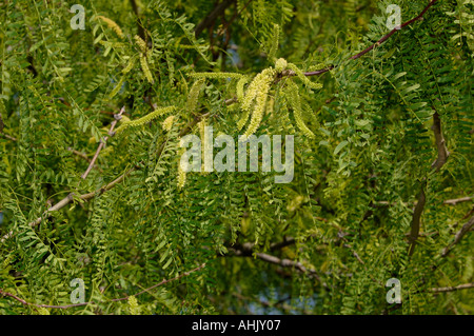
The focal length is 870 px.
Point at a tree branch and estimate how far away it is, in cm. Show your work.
Location: (276, 261)
Opposite edges: (229, 249), (326, 284)
Span in the image = sqrt((326 - 229)**2 + (284 - 249)**2) = 103 px
Physical span ~ 13.4 cm
Depth = focal length * physical span / span in the image = 870 * 13.4 / 103 = 113.2 cm
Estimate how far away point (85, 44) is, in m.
1.00
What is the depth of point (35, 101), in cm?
76.1
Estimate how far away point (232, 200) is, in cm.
74.2
